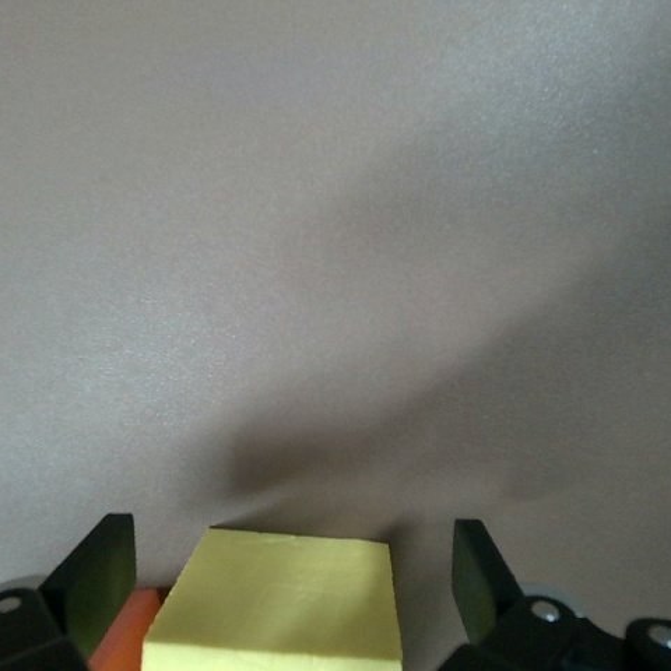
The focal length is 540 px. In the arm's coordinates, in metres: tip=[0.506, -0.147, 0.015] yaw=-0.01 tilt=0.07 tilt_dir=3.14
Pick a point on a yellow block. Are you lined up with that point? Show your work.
Yellow block: pixel (260, 601)
Spot straight below the gripper: (303, 516)
Error right in the picture: about -0.008 m
Error up in the picture: about -0.007 m
Picture right, in the arm's axes = (cos(yaw), sin(yaw)) = (cos(-0.01), sin(-0.01)) = (1.000, -0.010)
Picture up, in the arm's axes = (-sin(yaw), cos(yaw)) = (0.010, 1.000)
Move = error right * picture right + error up * picture up = -0.008 * (1.000, -0.010) + (-0.007) * (0.010, 1.000) = (-0.008, -0.007) m
New position = tip + move = (0.506, -0.147) + (-0.008, -0.007) = (0.498, -0.154) m
Length of the move = sqrt((-0.008)^2 + (-0.007)^2) = 0.011 m
Lined up (within 0.02 m)? 0.011 < 0.02, so yes
